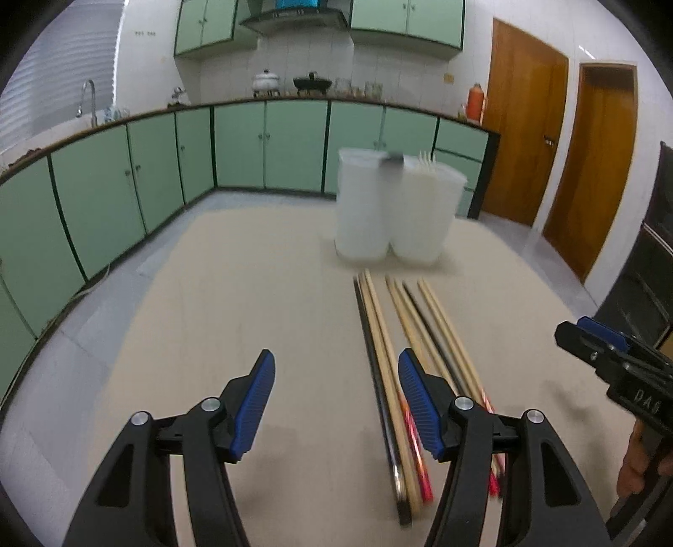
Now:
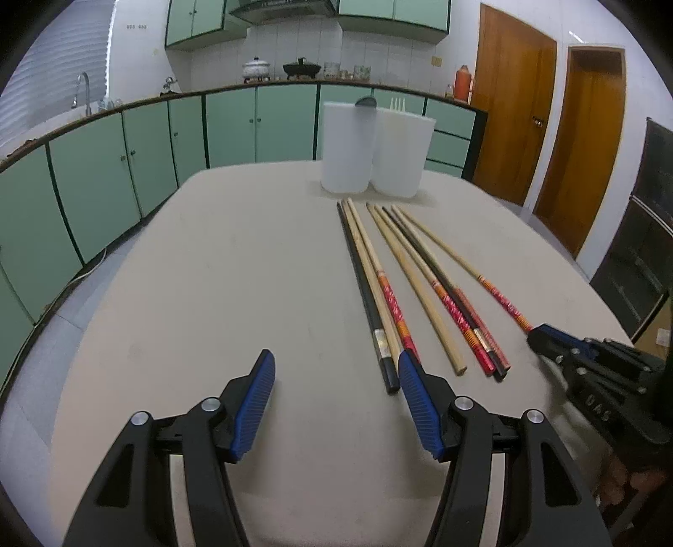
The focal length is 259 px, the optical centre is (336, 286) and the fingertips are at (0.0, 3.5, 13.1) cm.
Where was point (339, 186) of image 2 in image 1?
[356, 250]
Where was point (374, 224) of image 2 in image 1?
[394, 310]
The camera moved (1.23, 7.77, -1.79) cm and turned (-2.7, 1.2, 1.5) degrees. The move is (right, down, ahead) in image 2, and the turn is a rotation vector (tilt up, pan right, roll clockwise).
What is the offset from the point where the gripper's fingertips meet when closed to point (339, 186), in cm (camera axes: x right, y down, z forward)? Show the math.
Same point in image 1: (356, 250)
Lens distortion: too large to triangulate
Depth by eye ~ 33.1 cm
Right of the camera ~ 0.4 cm
Down from the camera ~ -13.5 cm
Offset = (right, down, depth) - fingertips = (0.4, -13.5, 33.1) - (0.0, 3.5, 13.1) = (0.4, -17.0, 20.0) cm
If I closed now, would that point be between the fingertips? no
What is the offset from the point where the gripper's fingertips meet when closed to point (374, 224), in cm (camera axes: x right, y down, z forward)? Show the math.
Same point in image 1: (394, 310)
Lens distortion: small
With the camera's turn undone = (394, 310) rotated by (2.7, -1.2, -1.5) degrees = (389, 296)
Parallax in y = 296 - 224 = 72 px
Pixels from centre = 296 - 286 = 10 px
Depth = (focal length * move down - pixels from centre * move ahead) / parallax = (259 * 7.77 - 10 * (-1.79)) / 72 = (2012.43 - (-17.9)) / 72 = 2030.33 / 72 = 28.2 cm
Right of the camera ~ 4.3 cm
Down from the camera ~ -6.9 cm
Offset = (right, down, depth) - fingertips = (4.3, -6.9, 28.2) - (0.0, 3.5, 13.1) = (4.3, -10.4, 15.1) cm
If I closed now, would that point be between the fingertips? no
